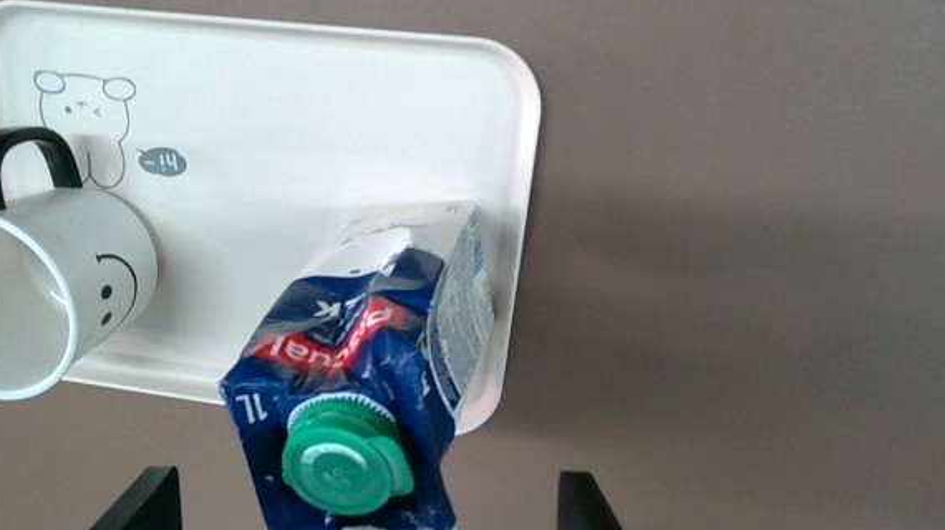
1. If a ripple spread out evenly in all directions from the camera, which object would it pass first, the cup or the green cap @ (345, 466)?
the green cap
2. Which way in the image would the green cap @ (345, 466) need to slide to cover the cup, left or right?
left
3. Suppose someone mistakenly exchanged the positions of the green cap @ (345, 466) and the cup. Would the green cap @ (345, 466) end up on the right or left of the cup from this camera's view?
left
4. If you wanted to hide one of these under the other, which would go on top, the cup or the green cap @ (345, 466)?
the cup
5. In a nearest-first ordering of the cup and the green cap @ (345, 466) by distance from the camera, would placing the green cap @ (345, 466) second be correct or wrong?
wrong
